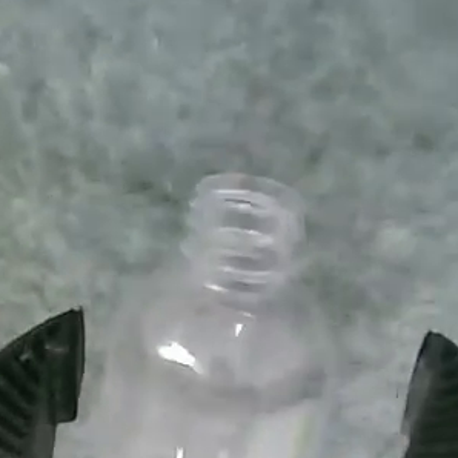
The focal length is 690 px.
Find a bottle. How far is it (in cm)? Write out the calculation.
Location: (211, 401)
Edges: (102, 383), (330, 385)
Span in the image = sqrt((330 - 102)^2 + (385 - 383)^2) = 228 px
Actual span: about 5.2 cm
Depth = focal length * actual span / span in the image = 690 * 5.2 / 228 = 15.7 cm
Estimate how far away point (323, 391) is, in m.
0.159
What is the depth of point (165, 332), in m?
0.145
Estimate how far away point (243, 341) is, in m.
0.146
